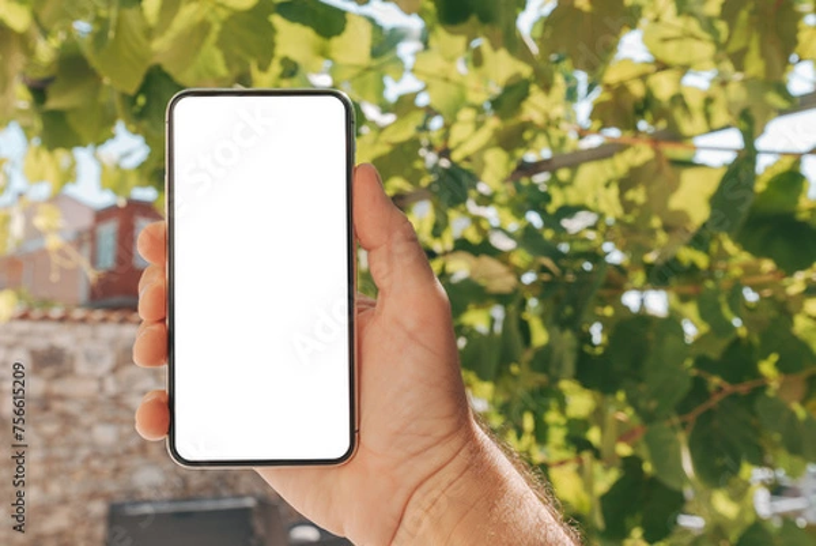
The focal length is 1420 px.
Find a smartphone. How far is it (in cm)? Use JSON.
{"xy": [261, 278], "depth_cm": 56.5}
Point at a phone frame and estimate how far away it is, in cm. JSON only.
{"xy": [350, 277], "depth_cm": 55.7}
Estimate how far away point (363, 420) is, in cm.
56.0
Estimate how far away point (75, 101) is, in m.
0.737
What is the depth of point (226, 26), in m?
0.604
